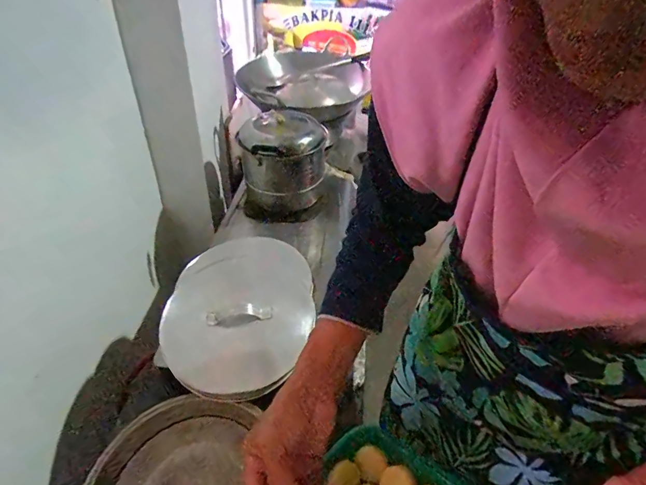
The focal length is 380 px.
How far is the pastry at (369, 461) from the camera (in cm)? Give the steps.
Edges: (371, 445), (371, 482)
Real size ≈ 4.3 cm
Size in pixels = 482 − 445 = 37 px
Distance from the camera = focal length × real size ÷ size in pixels = 380 × 4.3 ÷ 37 = 44.2 cm
